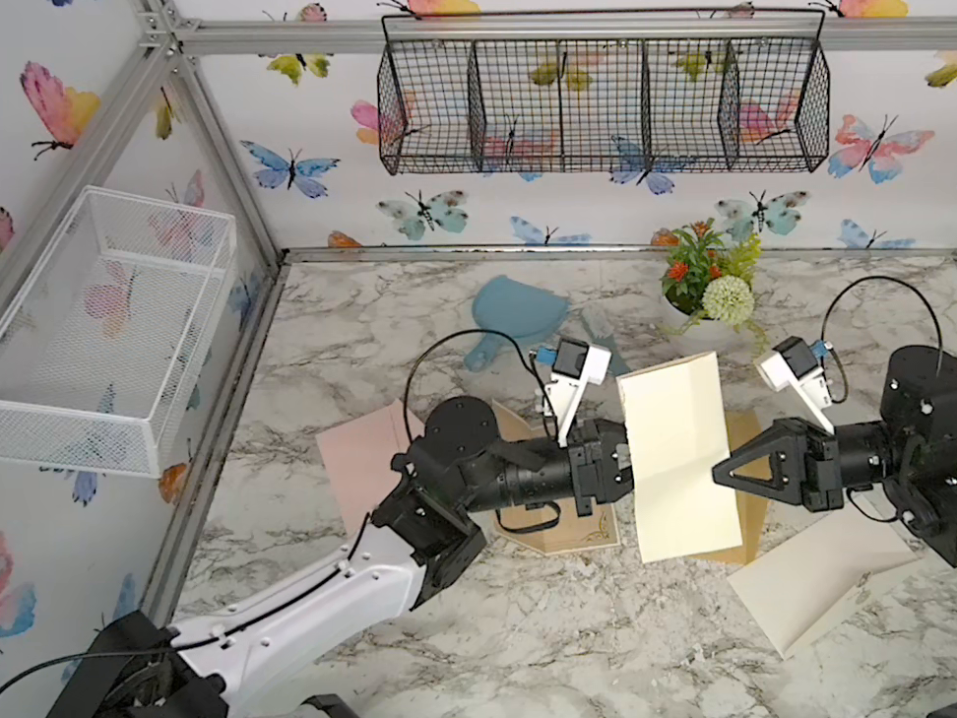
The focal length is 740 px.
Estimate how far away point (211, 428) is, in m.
1.086
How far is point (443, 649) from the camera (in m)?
0.846
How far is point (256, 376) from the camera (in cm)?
108.8
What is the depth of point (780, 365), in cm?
66.1
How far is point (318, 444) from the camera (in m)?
1.016
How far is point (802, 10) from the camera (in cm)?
94.1
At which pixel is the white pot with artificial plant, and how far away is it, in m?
(708, 286), 0.980 m
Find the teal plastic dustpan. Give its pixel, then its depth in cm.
(507, 308), 116.6 cm
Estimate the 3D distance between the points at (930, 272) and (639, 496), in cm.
79.7
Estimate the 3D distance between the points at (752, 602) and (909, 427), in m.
0.344
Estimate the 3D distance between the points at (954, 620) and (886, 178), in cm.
65.0
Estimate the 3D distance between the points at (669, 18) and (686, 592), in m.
0.722
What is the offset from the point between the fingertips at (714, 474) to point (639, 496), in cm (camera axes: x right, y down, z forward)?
-7.0, 1.7, -1.9
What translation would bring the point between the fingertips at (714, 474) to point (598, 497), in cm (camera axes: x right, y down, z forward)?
-10.7, 1.4, -3.1
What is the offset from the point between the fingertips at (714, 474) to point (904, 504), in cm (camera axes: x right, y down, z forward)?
15.0, 1.4, -5.7
